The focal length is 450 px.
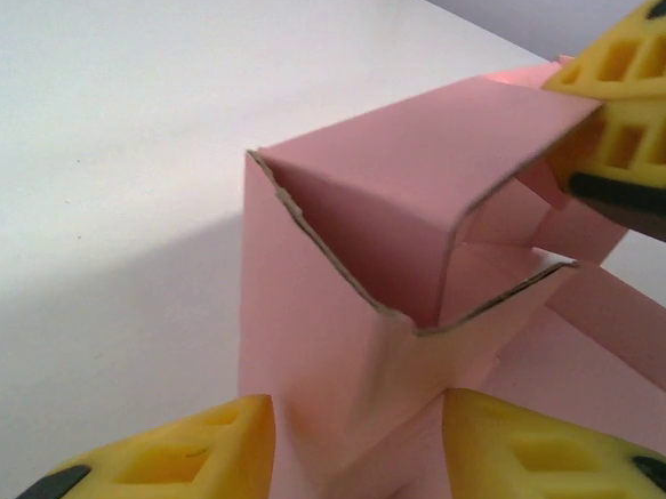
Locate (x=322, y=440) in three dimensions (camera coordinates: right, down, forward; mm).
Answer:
(-2, 37, 86)

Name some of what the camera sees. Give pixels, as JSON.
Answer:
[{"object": "box", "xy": [358, 263]}]

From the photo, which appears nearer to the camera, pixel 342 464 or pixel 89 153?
pixel 342 464

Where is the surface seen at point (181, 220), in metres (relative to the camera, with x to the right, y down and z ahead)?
(-0.069, -0.013, 0.205)

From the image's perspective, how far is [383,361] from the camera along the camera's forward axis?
0.073m

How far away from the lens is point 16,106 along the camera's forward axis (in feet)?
0.781

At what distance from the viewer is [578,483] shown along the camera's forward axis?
0.057 m

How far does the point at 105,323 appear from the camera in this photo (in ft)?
0.524

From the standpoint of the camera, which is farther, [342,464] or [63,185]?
[63,185]

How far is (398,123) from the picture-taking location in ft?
0.310

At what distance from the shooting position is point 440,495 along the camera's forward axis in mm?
141

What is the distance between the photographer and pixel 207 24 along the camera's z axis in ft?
1.253

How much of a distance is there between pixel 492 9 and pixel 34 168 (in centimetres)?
63.6

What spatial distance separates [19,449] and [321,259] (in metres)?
0.112

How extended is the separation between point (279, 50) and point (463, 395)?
35.9 cm

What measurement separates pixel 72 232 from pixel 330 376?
152 mm

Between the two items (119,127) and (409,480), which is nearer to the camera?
(409,480)

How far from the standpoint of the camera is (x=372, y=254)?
84mm
